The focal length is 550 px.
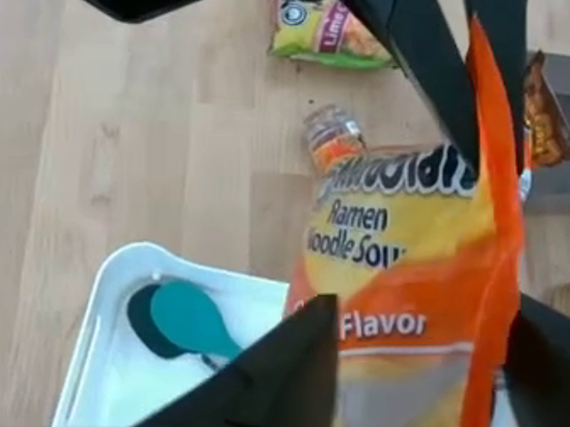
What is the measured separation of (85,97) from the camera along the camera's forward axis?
0.407m

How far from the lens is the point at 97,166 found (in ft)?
1.296

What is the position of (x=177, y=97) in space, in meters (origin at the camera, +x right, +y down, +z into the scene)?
(-0.078, -0.086, 0.422)

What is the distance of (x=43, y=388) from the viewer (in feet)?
1.148

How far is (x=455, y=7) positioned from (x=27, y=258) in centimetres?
41.8

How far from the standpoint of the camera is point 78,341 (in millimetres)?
357

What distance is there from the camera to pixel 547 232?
1.499 feet

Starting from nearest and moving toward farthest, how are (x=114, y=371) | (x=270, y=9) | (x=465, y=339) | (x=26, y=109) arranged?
(x=465, y=339) < (x=114, y=371) < (x=26, y=109) < (x=270, y=9)

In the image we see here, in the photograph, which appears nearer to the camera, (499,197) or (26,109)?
(499,197)

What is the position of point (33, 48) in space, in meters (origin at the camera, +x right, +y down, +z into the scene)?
(-0.173, -0.115, 0.409)

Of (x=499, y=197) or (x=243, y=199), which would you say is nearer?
(x=499, y=197)

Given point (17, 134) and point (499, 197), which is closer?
point (499, 197)

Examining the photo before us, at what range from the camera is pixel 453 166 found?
0.116m

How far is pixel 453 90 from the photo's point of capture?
10.7 cm

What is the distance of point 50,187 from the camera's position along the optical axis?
384 millimetres

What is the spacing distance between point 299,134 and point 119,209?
0.143 meters

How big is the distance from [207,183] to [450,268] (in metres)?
0.315

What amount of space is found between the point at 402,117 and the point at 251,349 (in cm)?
40.5

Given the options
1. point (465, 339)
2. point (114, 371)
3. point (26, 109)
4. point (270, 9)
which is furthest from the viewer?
point (270, 9)

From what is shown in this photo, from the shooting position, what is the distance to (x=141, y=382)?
1.176 feet

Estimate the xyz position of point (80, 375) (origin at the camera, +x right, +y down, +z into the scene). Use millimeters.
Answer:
(-122, 98, 353)

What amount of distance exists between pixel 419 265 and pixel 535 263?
1.256 feet

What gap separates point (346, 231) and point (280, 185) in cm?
28.1
